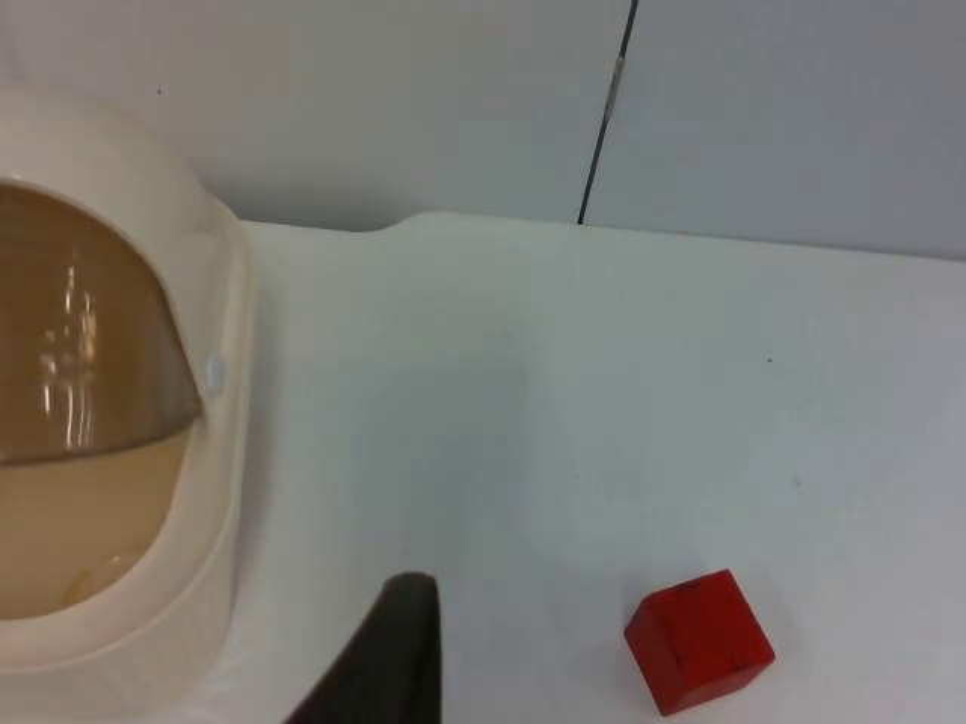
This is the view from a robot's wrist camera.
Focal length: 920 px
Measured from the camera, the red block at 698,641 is 453mm away.
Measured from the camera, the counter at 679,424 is 595mm away.
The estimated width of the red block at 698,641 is 69mm.
